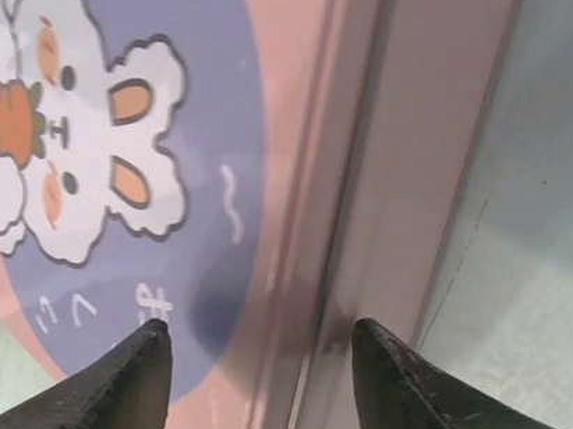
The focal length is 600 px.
Q: If you measured straight from point 427,39 to point 254,117 with a ruler, what would you get?
A: Roughly 41 mm.
Q: i need the depth for point 138,295
A: I'd say 167 mm.
Q: how far apart point 338,149 and point 138,295
A: They're about 76 mm apart.
Q: Can you tell how far point 427,39 is from the camera?
A: 133 mm from the camera.
Q: Estimate how far from the lens point 254,117 is.
A: Depth: 129 mm.
